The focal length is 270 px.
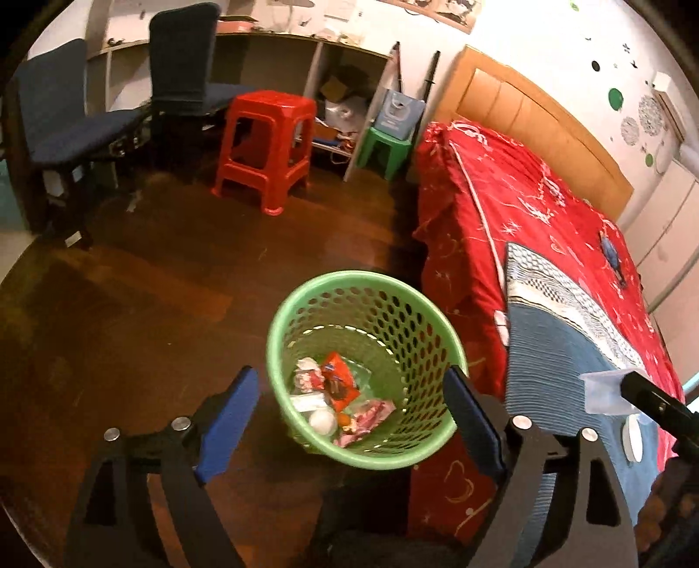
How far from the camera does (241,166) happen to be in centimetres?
95.1

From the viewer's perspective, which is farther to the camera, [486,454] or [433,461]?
[433,461]

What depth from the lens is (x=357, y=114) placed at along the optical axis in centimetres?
122.1

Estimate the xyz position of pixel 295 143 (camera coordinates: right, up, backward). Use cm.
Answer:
(-25.5, 73.0, -111.4)

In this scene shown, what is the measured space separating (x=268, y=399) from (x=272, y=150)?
33.25 inches

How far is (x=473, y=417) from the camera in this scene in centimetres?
7.8

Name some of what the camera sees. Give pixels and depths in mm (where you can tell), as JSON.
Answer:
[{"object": "green stool", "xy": [398, 154], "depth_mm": 1447}, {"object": "red quilt", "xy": [524, 210], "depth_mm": 601}, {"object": "white round lid", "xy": [632, 439]}, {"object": "green perforated basket", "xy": [393, 315], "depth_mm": 434}, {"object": "red stool", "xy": [267, 144], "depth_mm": 919}]

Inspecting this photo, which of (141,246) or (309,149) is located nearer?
(141,246)

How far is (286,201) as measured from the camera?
1135mm

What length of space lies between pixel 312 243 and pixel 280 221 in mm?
170

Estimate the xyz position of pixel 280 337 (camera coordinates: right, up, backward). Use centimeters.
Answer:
(-7.8, -4.5, -29.7)

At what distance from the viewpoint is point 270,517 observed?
44.7 cm

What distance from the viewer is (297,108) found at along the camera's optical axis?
796 mm

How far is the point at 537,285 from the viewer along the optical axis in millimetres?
388

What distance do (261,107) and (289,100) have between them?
13.8 centimetres

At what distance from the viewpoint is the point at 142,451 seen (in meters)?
0.05

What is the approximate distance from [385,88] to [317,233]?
102.0 cm

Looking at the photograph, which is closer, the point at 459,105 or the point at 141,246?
the point at 141,246
